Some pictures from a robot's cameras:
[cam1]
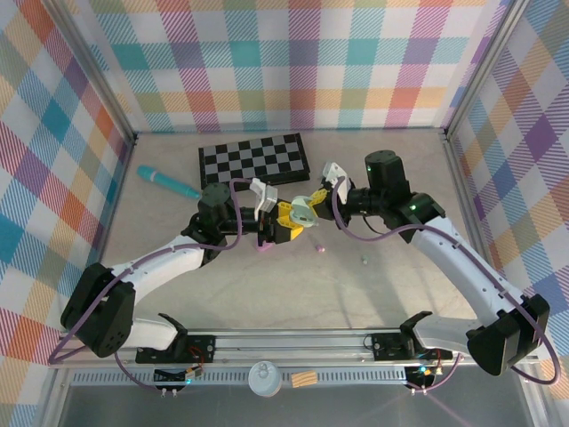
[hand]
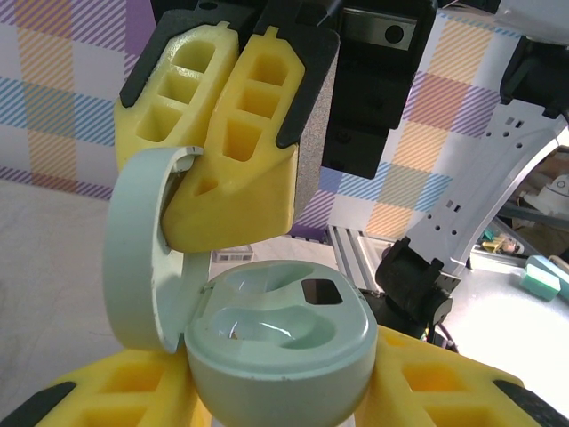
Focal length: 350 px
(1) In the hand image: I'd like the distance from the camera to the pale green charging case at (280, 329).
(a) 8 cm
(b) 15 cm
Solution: a
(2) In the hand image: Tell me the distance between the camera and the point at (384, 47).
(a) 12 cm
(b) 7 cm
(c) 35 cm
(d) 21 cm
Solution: a
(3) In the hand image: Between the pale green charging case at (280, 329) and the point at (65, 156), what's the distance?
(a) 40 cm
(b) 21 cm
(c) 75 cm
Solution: c
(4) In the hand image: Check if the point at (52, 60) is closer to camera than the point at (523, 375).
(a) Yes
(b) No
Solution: b
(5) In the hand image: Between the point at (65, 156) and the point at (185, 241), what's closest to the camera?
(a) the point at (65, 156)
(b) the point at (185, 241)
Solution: b
